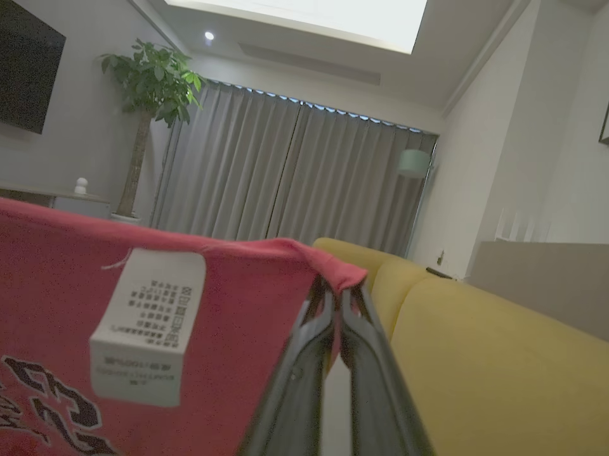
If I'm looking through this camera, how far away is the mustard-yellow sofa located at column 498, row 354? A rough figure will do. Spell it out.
forty-eight centimetres

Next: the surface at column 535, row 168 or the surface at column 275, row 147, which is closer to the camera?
the surface at column 535, row 168

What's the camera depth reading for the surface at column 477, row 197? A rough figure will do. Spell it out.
one hundred sixty centimetres

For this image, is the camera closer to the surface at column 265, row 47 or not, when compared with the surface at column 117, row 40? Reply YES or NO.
NO

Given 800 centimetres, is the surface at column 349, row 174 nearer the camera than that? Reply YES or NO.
YES

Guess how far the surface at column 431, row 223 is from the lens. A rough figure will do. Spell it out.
two hundred fifty-three centimetres

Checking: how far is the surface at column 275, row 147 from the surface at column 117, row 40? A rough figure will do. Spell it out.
one hundred sixty centimetres

